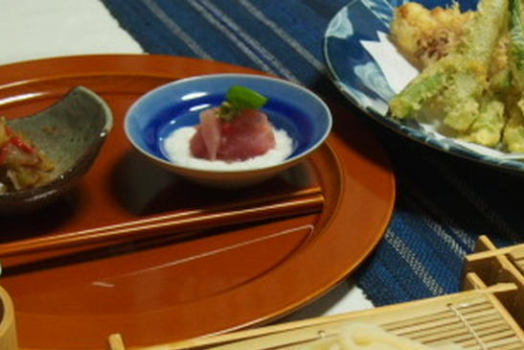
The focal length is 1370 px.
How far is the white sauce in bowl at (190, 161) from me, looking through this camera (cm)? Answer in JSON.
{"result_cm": 77.4}

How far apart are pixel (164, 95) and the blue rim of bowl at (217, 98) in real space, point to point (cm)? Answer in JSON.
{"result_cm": 3.6}

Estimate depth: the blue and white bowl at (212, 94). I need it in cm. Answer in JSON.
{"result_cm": 83.4}

